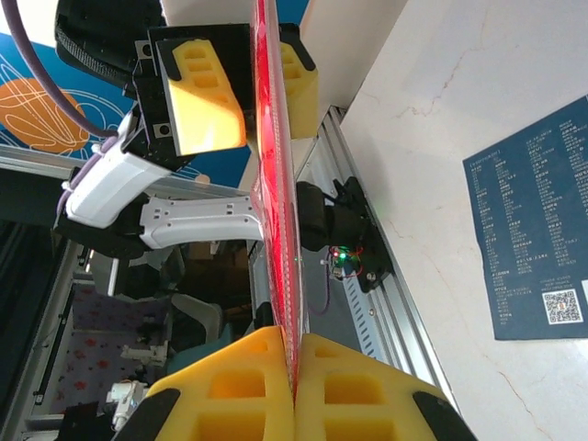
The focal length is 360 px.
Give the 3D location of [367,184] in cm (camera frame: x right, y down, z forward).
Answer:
(12.2, -5.9, 58.2)

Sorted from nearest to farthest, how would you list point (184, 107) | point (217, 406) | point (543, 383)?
point (217, 406) < point (184, 107) < point (543, 383)

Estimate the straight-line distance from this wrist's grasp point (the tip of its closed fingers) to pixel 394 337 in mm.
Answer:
411

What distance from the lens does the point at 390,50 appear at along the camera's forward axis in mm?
583

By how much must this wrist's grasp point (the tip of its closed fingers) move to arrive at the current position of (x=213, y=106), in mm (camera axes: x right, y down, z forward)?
(-34, -81, 55)

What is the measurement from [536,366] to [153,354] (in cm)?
304.6

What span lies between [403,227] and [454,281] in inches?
4.41

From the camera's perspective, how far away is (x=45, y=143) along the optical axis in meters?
0.735

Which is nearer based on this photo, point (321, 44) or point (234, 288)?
point (321, 44)

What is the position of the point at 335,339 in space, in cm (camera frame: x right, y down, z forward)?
(7.3, 19.9, 60.3)

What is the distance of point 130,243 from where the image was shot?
1.619 feet

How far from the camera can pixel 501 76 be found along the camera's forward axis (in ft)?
1.230

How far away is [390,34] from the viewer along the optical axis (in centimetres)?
58.8

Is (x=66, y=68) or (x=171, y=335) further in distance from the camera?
(x=171, y=335)

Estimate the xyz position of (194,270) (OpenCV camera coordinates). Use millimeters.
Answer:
(-836, 427, 3080)

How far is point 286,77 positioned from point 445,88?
0.355 meters

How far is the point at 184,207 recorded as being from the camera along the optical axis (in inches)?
20.06

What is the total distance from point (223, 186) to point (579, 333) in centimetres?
74.6

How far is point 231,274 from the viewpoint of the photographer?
125.45 inches

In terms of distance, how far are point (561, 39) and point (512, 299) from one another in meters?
0.237

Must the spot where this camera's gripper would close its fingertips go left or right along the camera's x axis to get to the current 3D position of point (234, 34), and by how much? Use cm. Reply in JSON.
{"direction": "left", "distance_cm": 3.3}

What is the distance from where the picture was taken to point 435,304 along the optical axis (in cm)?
41.0

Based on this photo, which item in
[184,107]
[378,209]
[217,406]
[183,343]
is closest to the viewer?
[217,406]

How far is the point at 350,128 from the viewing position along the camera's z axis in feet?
2.194

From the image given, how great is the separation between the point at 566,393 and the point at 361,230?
31.4 centimetres

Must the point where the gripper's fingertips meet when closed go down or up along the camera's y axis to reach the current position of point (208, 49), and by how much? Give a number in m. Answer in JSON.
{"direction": "up", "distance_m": 0.117}
